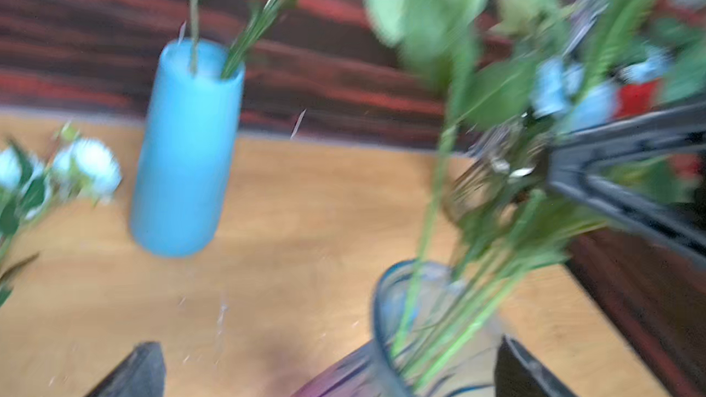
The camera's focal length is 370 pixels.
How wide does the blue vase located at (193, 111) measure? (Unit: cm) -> 8.3 cm.
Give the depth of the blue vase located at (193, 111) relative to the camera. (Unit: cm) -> 32.1 cm.
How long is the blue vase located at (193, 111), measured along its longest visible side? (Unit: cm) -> 22.1 cm.
